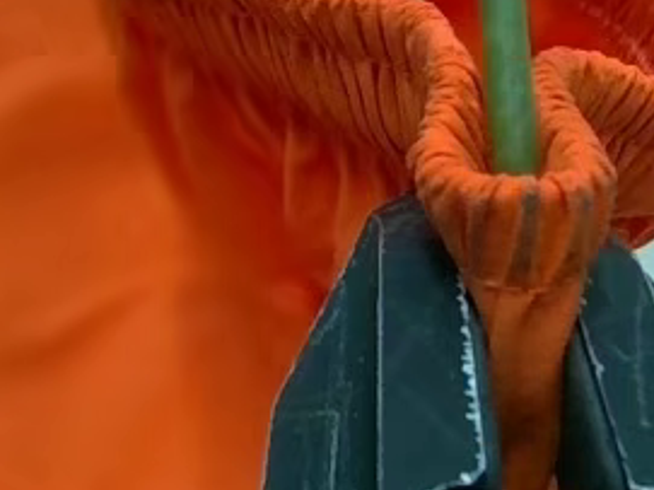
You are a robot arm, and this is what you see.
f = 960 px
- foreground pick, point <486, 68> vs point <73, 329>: point <486, 68>
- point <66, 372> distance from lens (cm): 23.5
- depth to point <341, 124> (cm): 12.1
